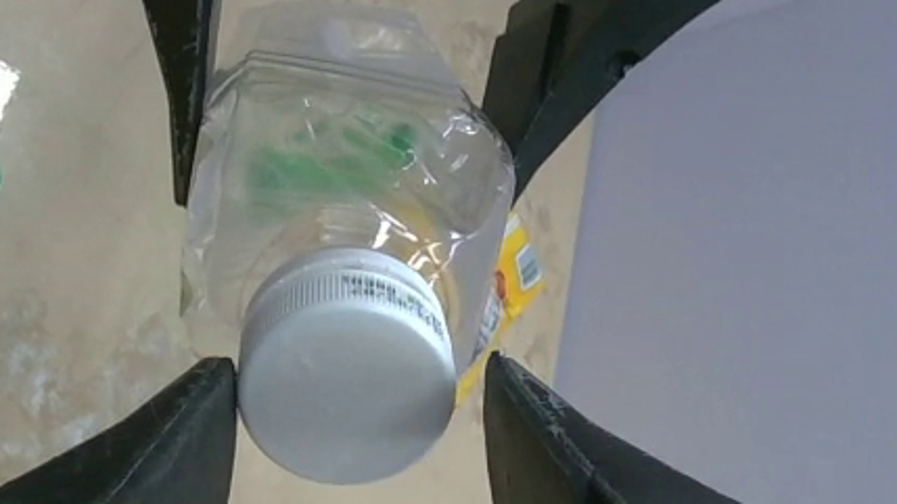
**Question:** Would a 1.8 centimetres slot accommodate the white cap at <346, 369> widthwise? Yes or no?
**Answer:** no

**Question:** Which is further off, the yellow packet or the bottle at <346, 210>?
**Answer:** the yellow packet

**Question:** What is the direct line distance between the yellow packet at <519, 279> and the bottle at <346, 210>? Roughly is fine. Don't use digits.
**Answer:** sixty centimetres

